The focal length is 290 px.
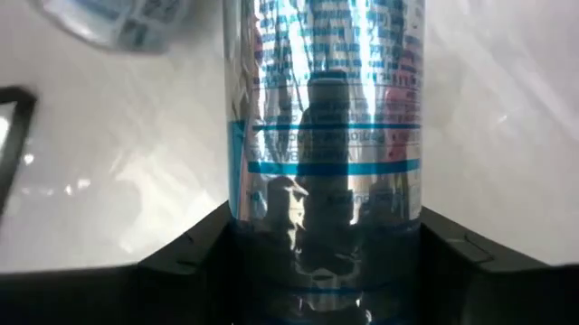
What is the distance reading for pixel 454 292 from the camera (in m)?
0.072

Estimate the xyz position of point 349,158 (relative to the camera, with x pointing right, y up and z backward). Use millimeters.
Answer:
(13, 1, -64)

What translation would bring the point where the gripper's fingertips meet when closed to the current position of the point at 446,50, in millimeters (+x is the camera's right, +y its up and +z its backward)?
(58, 67, -16)

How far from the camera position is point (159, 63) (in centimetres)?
15.3

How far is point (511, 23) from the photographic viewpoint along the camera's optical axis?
117mm

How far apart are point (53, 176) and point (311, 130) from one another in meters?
0.220

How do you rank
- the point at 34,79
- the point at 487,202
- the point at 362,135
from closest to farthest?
the point at 362,135 < the point at 487,202 < the point at 34,79

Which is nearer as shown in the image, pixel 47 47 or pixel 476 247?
pixel 476 247

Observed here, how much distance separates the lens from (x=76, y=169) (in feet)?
0.643

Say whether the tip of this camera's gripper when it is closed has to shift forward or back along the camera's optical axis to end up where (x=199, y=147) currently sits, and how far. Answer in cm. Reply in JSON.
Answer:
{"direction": "forward", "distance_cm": 6.1}

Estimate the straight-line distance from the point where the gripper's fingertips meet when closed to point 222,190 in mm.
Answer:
88

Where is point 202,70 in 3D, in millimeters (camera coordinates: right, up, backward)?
(-45, 47, -150)

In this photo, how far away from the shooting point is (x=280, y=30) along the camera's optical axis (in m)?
0.065

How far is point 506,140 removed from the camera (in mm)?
136

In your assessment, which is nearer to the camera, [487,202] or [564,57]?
[564,57]

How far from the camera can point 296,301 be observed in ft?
0.213

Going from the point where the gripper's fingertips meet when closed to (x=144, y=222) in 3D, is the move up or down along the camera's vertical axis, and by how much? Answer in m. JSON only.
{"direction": "down", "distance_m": 0.024}

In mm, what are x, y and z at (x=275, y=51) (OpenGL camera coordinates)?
(-3, 25, -66)

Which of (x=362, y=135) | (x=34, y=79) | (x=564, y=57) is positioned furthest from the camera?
(x=34, y=79)

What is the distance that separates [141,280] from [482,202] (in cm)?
16.4

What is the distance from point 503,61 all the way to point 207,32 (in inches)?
5.26

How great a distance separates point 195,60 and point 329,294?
0.130m

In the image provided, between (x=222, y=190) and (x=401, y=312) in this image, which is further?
(x=222, y=190)

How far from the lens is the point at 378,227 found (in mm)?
66

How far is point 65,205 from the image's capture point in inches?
8.38

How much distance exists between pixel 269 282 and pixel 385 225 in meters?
0.030

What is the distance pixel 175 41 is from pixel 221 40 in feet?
0.080
